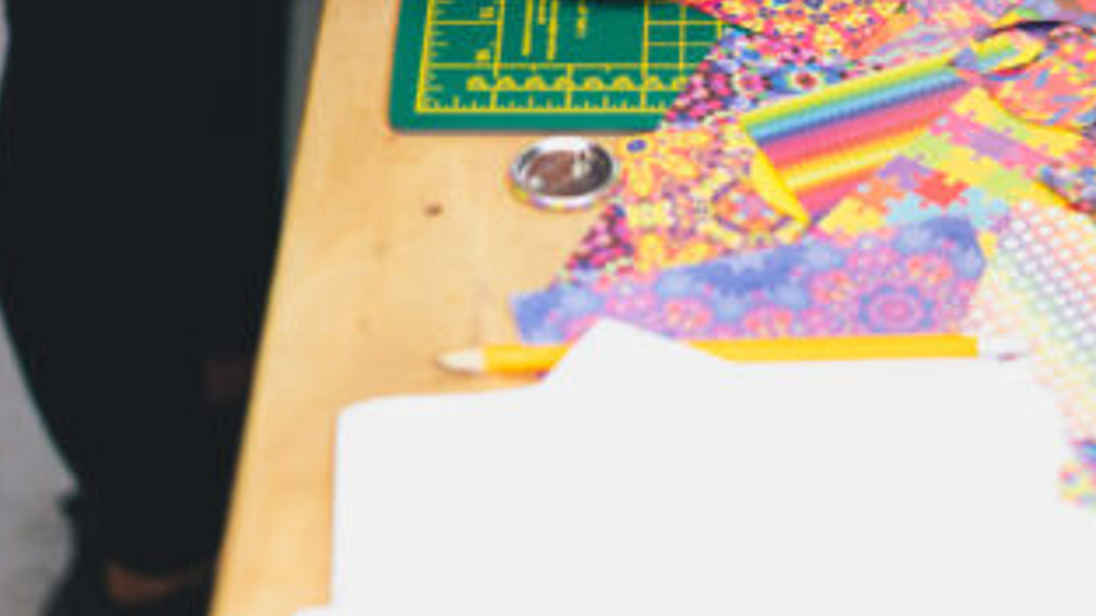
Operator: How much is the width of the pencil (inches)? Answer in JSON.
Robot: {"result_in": 0.3}
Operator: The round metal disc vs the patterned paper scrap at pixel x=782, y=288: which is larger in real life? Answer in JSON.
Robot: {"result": "patterned paper scrap"}
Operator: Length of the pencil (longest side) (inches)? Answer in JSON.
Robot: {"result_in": 6.8}
